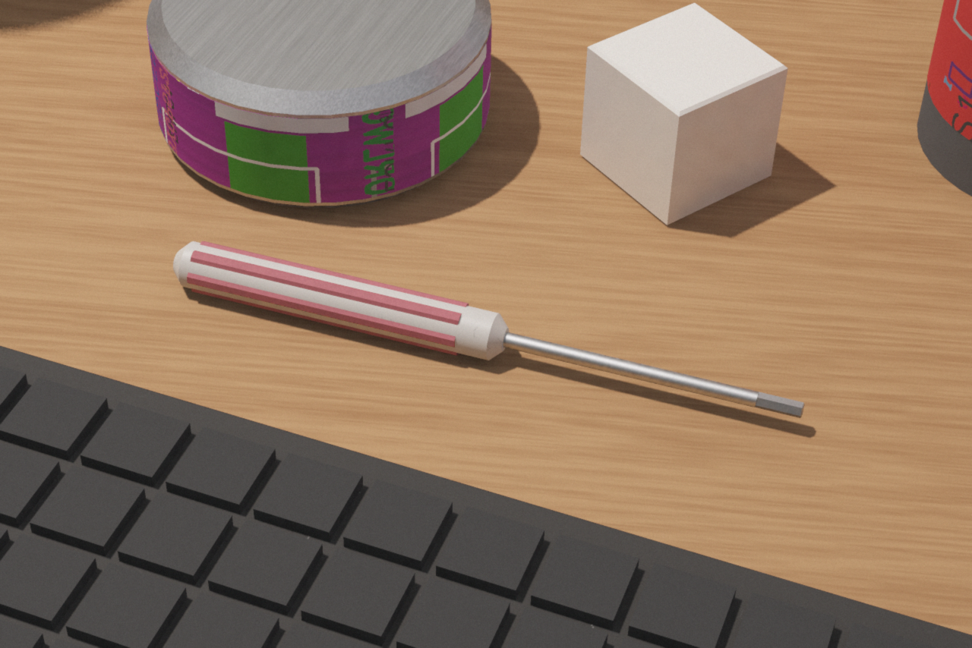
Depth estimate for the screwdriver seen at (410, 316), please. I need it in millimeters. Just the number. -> 409
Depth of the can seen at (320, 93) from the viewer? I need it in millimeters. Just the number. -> 427
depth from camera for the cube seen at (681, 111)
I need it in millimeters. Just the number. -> 426
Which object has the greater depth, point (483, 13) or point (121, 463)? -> point (483, 13)
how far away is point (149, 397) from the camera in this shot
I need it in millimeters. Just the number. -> 383
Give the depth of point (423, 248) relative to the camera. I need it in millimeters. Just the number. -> 441
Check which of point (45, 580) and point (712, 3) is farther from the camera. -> point (712, 3)
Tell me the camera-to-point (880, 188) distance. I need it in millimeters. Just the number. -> 461
